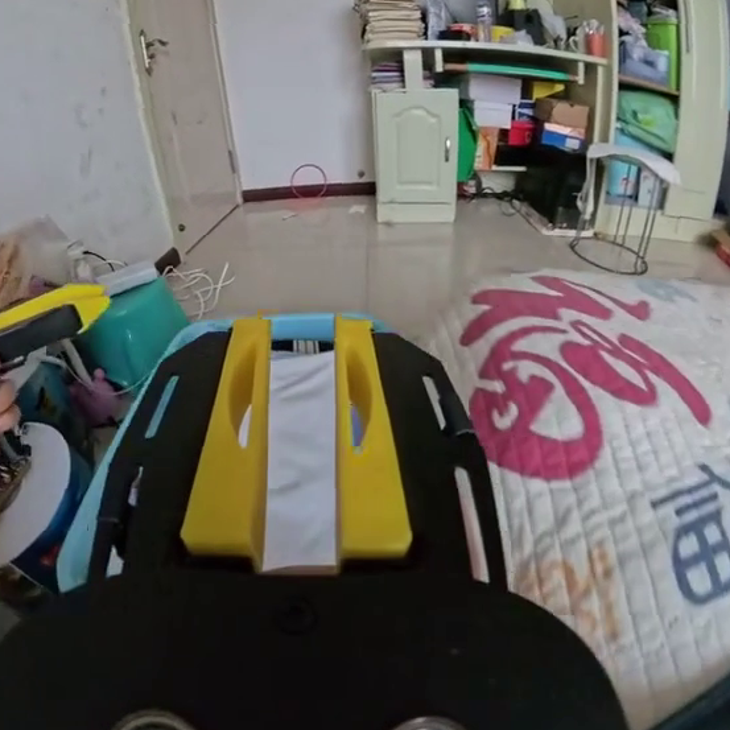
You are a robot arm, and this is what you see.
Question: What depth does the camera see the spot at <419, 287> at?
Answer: 237.0 centimeters.

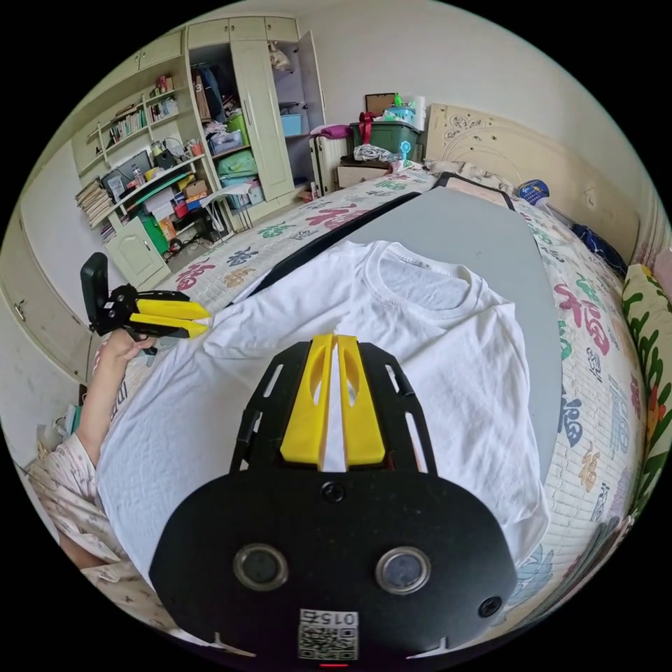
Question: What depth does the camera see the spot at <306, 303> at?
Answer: 47.9 centimeters.

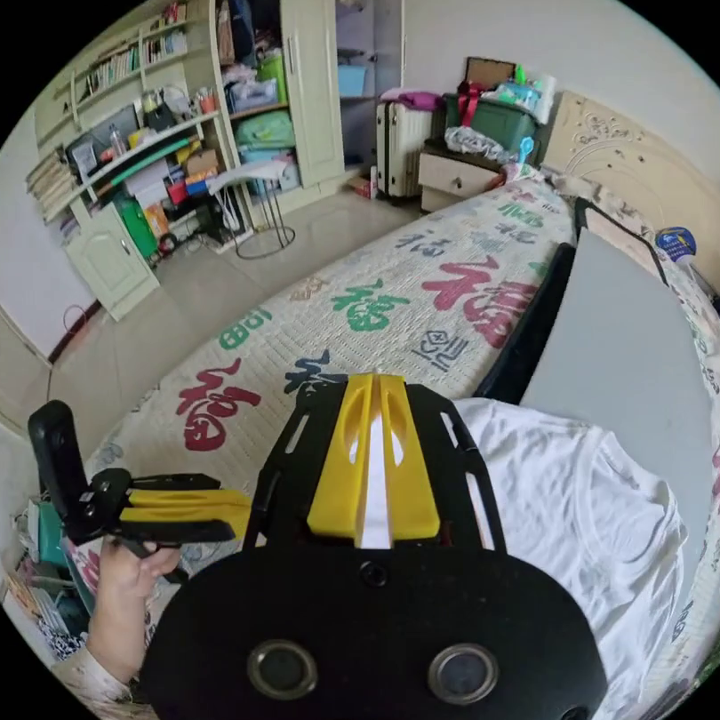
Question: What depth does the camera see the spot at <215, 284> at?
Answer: 227.3 centimeters.

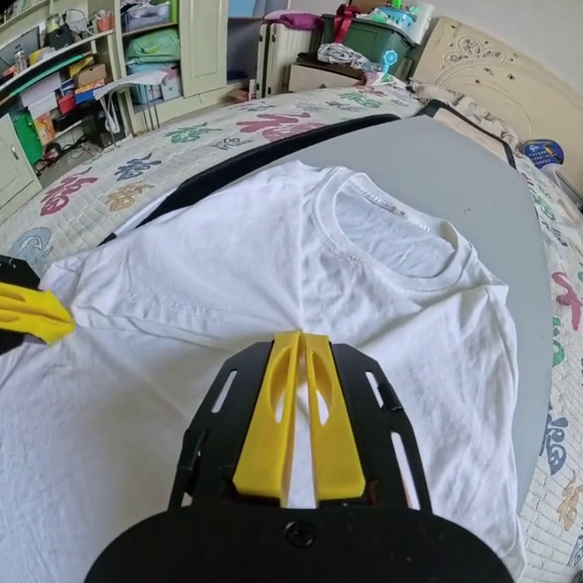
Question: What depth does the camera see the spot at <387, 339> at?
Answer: 32.7 centimeters.

